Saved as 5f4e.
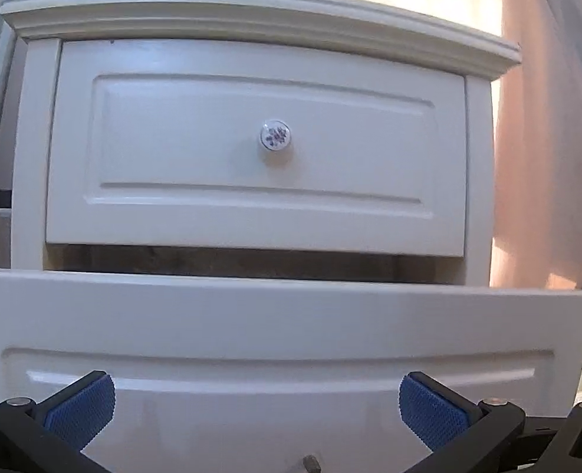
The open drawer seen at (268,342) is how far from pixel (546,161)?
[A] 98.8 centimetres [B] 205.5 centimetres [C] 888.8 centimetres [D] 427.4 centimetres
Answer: A
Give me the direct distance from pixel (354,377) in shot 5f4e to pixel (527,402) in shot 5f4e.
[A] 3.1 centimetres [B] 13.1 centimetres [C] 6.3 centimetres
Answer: B
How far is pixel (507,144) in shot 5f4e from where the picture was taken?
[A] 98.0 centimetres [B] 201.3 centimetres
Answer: A
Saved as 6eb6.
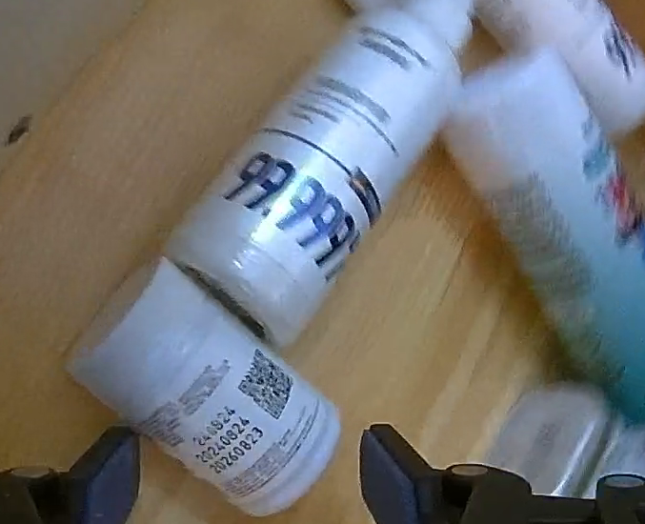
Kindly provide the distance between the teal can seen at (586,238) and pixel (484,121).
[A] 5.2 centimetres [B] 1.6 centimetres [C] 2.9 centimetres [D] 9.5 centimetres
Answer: A
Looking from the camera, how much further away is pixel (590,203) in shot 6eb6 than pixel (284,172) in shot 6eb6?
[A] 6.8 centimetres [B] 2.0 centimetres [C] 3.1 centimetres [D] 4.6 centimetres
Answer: D
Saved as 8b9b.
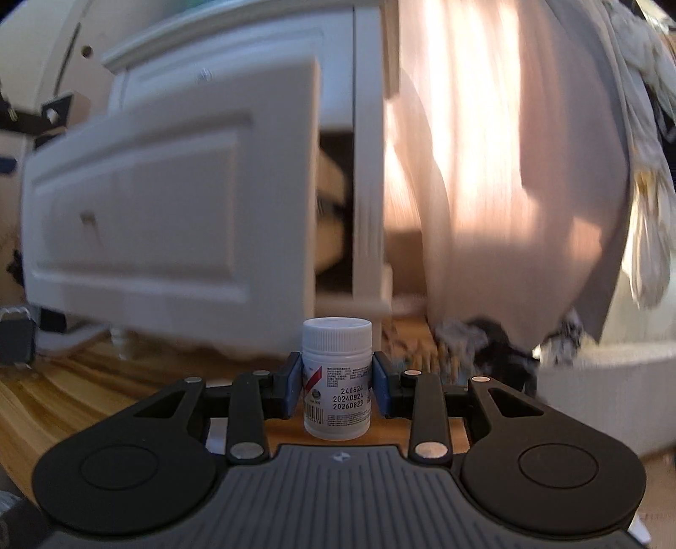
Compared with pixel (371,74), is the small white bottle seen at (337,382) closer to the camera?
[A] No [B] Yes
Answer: B
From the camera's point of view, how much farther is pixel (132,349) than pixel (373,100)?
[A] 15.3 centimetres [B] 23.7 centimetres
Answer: A
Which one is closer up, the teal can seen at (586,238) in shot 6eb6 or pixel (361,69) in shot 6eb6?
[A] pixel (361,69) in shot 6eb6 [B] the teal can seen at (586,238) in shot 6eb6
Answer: A
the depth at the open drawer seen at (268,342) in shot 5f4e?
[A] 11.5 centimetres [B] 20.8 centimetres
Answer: B
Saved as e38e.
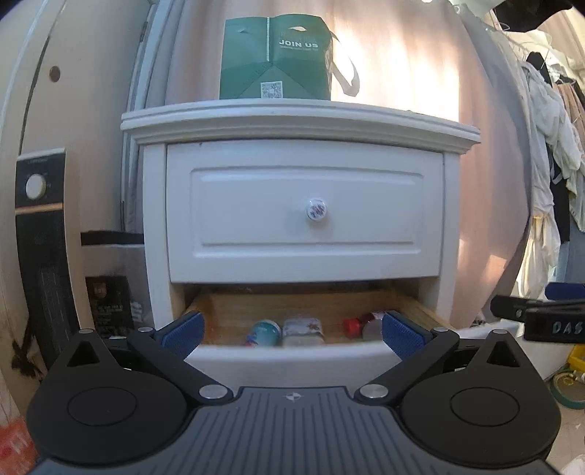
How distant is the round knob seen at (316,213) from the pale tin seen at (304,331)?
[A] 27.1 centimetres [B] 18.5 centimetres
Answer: B
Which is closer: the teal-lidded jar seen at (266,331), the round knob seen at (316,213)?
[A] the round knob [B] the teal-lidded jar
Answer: A
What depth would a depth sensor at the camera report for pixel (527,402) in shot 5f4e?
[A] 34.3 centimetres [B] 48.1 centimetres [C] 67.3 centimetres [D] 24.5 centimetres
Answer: D
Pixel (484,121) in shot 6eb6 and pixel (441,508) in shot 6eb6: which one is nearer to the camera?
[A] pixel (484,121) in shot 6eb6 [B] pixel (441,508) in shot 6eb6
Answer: B
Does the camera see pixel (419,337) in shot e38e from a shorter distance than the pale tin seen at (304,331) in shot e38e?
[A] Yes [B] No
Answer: A
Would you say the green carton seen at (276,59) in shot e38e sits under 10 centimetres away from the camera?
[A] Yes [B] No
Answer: B
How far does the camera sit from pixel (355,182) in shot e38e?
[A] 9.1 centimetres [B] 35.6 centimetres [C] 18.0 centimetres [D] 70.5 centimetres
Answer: B
